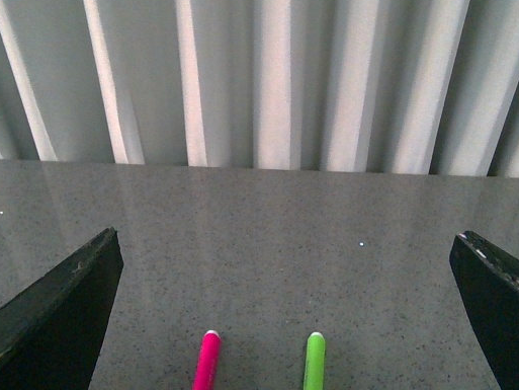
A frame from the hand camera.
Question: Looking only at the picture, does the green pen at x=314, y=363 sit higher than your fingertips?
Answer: no

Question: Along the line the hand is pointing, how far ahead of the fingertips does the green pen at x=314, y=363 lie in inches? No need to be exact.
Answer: 5

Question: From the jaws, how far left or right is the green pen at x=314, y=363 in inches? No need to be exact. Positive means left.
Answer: -2

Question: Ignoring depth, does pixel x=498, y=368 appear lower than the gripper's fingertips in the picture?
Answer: yes

